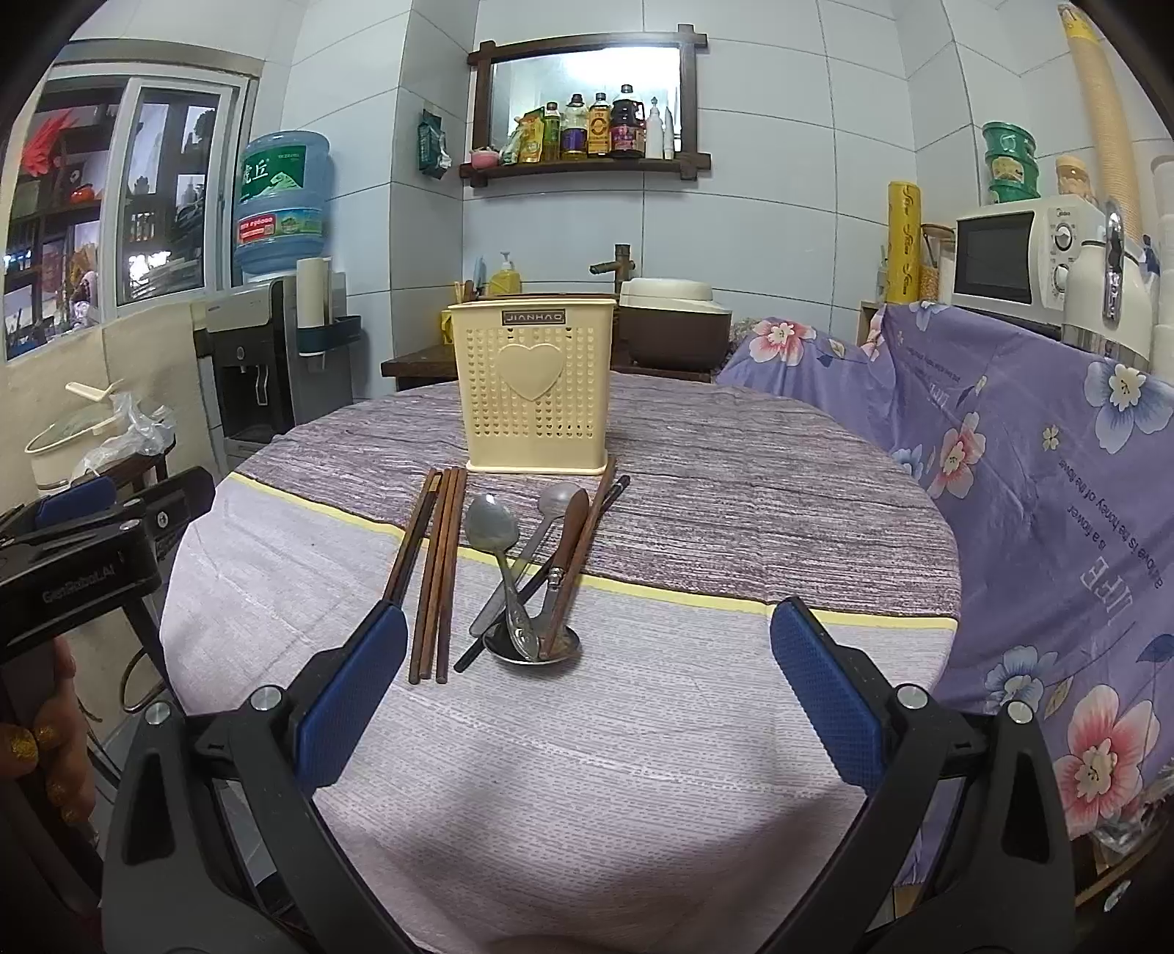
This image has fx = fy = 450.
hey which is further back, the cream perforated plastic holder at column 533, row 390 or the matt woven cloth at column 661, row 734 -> The cream perforated plastic holder
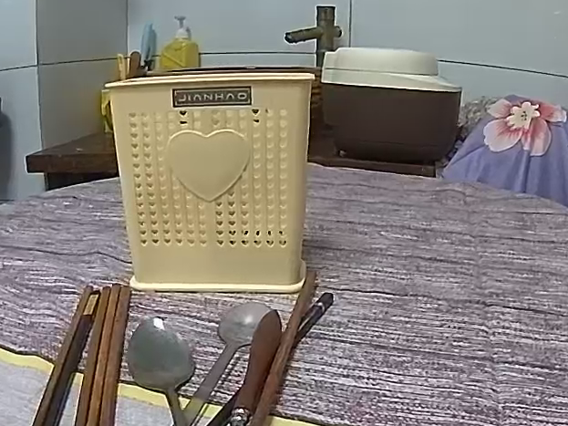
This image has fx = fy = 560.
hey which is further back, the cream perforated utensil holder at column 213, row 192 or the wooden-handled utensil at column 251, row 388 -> The cream perforated utensil holder
